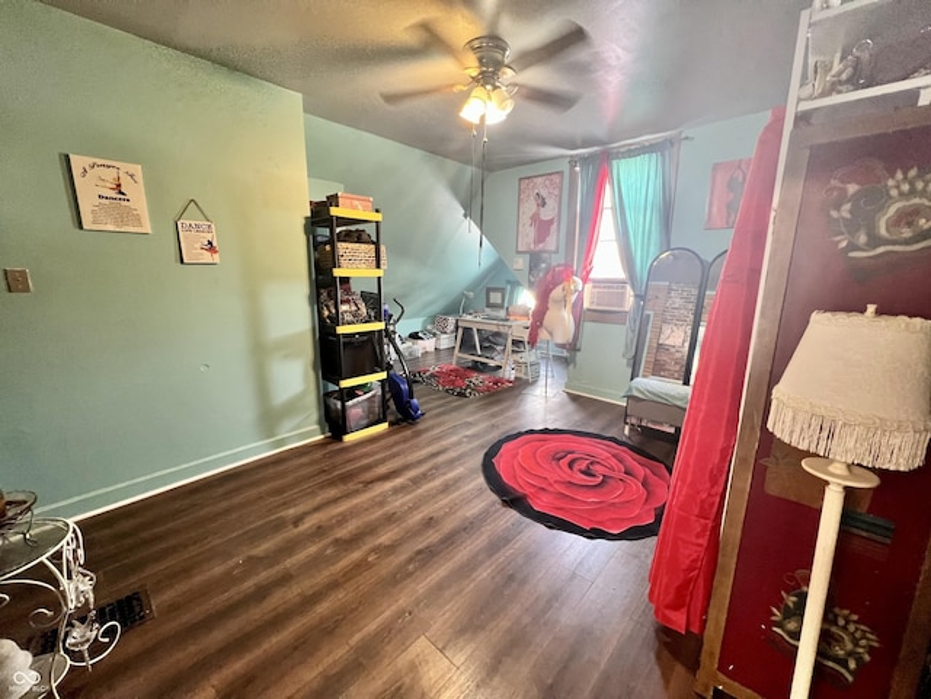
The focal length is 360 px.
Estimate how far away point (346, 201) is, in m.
2.688
